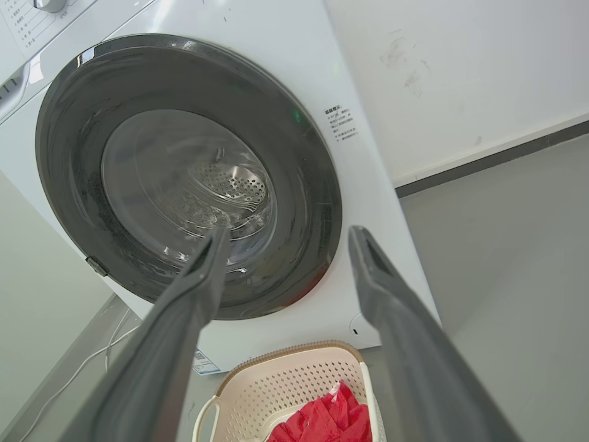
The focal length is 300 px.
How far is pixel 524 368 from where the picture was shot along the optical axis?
53.4cm

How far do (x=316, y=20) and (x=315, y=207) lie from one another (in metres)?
0.23

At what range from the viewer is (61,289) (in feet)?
3.97

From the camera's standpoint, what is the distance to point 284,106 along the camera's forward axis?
0.36 m

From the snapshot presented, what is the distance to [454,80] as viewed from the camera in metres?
0.90

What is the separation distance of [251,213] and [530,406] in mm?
565

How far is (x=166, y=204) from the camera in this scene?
22.75 inches

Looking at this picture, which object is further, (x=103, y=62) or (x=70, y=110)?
(x=70, y=110)

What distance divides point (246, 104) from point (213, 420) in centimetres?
56.6

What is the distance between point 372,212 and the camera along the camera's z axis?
47.4cm

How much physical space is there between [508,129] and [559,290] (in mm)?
564

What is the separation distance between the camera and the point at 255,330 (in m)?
0.67

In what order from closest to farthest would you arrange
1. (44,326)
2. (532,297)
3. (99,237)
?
(99,237)
(532,297)
(44,326)

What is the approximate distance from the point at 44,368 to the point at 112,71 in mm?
1245

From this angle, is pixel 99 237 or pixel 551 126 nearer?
pixel 99 237

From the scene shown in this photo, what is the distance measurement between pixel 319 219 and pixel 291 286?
0.14m

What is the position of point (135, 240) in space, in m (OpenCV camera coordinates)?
(-0.309, 0.039, 0.574)

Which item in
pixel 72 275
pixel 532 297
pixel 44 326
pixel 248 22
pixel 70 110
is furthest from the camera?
pixel 72 275

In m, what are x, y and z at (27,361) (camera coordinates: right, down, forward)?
(-0.962, 0.509, 1.025)

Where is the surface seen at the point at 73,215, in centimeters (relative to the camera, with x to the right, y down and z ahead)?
(-38.9, -0.9, 51.3)

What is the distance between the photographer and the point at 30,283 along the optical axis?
110.7 cm

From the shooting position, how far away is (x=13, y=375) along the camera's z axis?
3.199 feet
